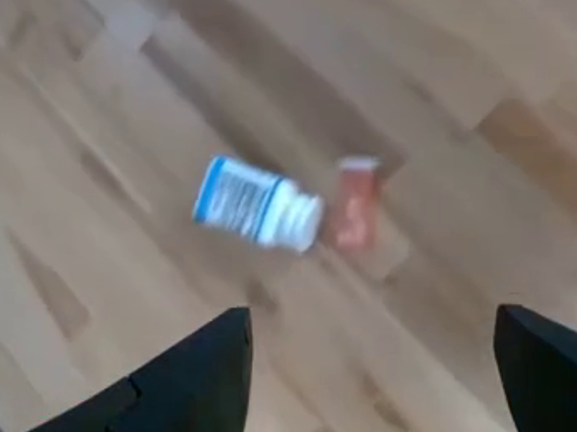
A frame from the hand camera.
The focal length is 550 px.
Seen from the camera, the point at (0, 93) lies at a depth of 51.1 cm.
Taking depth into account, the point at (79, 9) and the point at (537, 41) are 37.8 cm apart.
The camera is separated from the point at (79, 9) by 49.3 cm.
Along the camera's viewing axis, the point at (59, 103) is 49.0 cm out.
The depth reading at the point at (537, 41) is 37.1 cm.
